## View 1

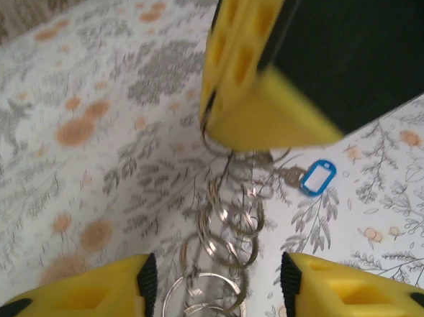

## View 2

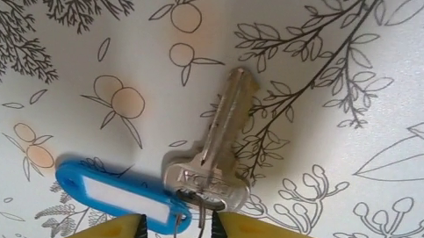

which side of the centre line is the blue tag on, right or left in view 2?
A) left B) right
A
